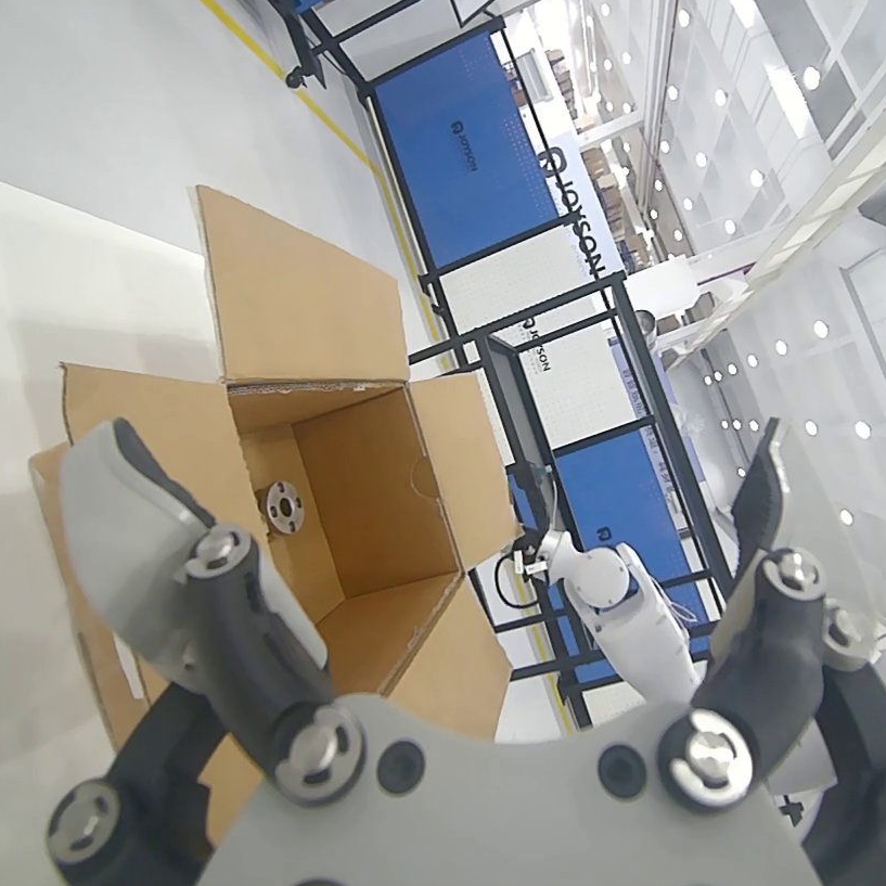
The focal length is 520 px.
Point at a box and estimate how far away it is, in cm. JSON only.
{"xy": [328, 471], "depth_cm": 61.2}
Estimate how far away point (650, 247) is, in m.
5.90
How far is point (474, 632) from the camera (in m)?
0.54
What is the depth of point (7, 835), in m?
0.23
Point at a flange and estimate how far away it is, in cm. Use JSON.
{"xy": [287, 504], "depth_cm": 53.4}
